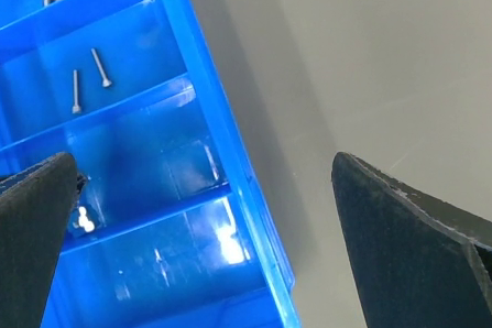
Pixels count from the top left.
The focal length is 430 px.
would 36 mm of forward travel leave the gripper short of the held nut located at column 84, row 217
yes
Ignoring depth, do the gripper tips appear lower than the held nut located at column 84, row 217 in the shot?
no
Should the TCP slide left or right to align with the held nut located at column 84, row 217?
left
